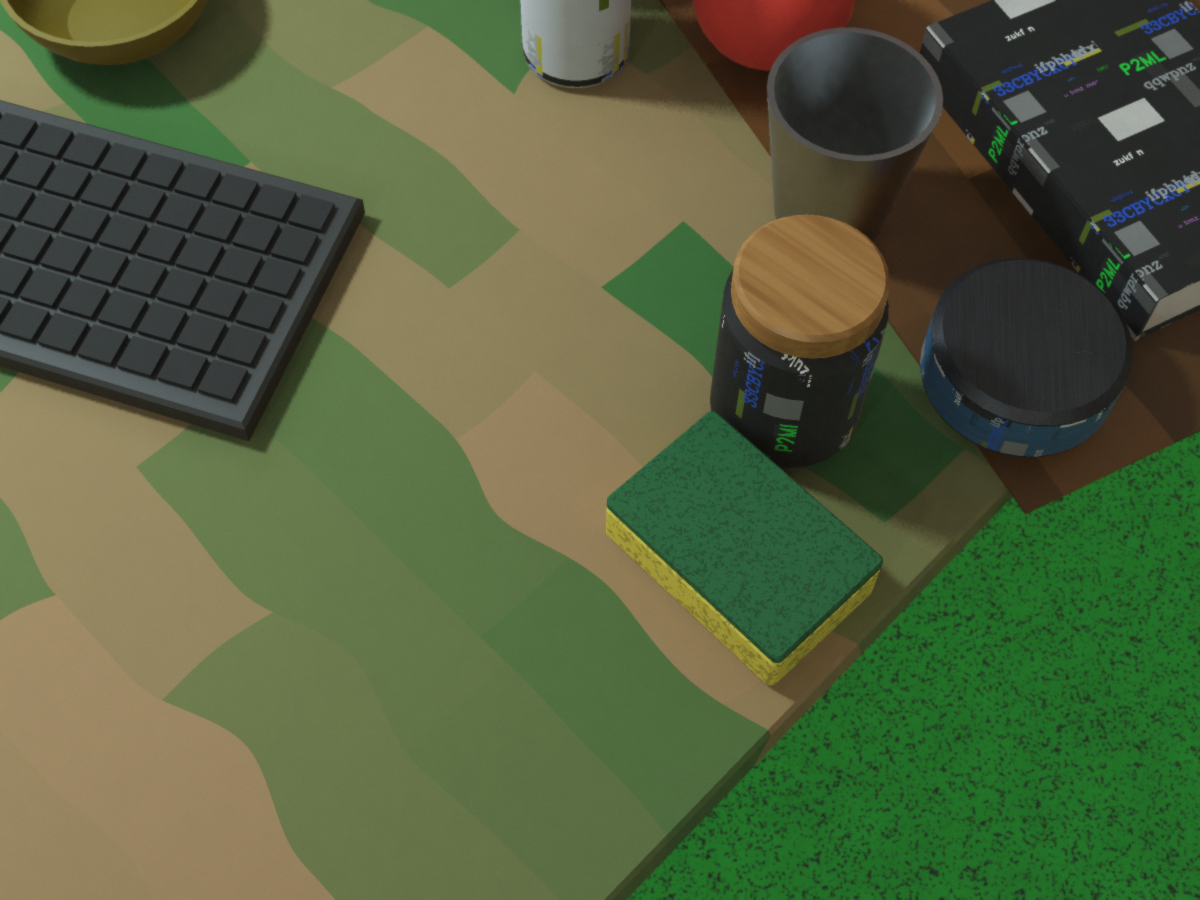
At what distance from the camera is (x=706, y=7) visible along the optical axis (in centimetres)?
75.5

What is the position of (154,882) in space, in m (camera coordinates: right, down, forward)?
(-0.166, 0.161, 0.594)

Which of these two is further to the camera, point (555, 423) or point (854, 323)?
point (555, 423)

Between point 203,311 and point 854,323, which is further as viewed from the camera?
point 203,311

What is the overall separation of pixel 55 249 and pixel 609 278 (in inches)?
9.81

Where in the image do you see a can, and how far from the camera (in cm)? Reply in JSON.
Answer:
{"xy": [1025, 357], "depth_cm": 66.8}

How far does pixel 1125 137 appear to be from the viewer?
0.732 meters

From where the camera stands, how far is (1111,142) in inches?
28.74

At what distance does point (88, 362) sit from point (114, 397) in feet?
0.061

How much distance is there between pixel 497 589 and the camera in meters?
0.654

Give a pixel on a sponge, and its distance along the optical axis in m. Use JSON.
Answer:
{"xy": [742, 546], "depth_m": 0.631}

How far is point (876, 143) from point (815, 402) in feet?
0.548

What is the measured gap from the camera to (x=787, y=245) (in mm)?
617

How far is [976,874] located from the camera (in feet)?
4.836

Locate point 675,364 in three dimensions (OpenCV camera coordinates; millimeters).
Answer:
(34, -38, 709)

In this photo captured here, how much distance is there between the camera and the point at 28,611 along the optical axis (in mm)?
648

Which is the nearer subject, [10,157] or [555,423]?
[555,423]

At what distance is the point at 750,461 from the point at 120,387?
0.271 metres

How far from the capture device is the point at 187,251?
0.716 m
